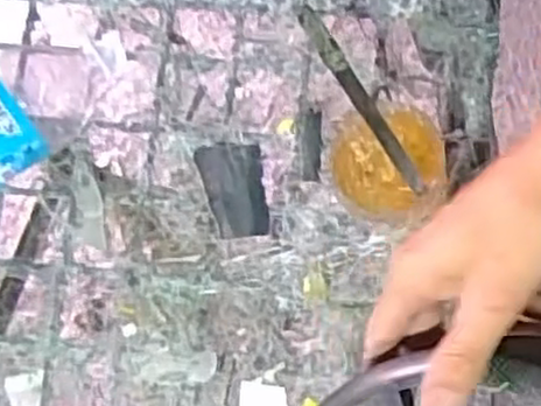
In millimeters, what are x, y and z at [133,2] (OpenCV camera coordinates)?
(-102, -152, 650)

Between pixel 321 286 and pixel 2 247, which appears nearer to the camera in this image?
pixel 321 286

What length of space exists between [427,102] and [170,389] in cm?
27.4

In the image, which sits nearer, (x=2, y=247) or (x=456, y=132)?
(x=456, y=132)

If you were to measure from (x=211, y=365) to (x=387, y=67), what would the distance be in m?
0.248

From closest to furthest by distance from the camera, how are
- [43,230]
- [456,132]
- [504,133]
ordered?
[456,132] < [43,230] < [504,133]

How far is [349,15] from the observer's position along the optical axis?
24.09 inches

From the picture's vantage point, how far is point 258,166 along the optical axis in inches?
24.26

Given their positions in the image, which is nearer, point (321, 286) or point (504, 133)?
point (321, 286)

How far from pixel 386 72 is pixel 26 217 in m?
0.287

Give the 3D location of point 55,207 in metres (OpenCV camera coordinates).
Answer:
(-0.155, 0.002, 0.648)

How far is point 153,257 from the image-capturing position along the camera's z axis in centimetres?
63.4

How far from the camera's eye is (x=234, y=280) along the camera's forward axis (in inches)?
24.38

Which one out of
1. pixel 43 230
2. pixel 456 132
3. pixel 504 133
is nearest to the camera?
pixel 456 132

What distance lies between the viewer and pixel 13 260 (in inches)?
25.93

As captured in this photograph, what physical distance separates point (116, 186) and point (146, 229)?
0.040 metres

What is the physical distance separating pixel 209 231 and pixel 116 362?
113mm

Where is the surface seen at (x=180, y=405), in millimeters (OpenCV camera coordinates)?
(-61, 141, 612)

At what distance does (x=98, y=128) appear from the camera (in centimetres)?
64.3

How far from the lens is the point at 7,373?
649mm

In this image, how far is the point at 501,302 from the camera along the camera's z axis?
0.332 meters

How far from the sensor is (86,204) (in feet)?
2.115

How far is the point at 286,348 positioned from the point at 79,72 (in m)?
0.257
